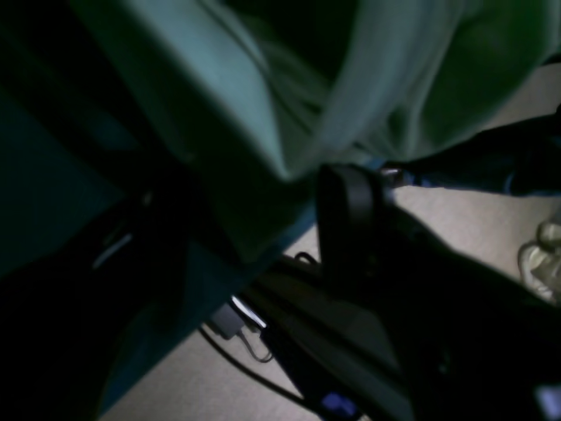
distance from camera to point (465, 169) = 92.4 centimeters
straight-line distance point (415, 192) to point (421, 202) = 4.8 centimeters
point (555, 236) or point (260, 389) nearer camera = point (260, 389)
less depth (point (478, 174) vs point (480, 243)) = point (478, 174)
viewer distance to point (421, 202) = 117.2 centimeters
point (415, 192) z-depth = 116.1 centimeters
